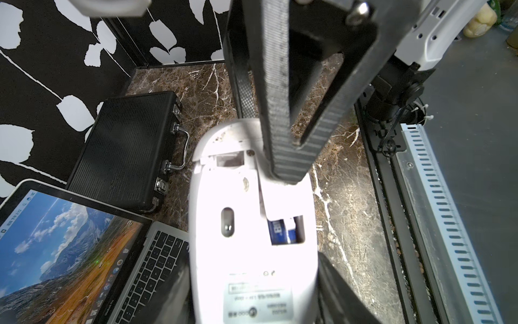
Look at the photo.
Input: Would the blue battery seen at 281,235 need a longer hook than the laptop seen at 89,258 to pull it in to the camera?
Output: no
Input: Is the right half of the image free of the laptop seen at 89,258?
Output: yes
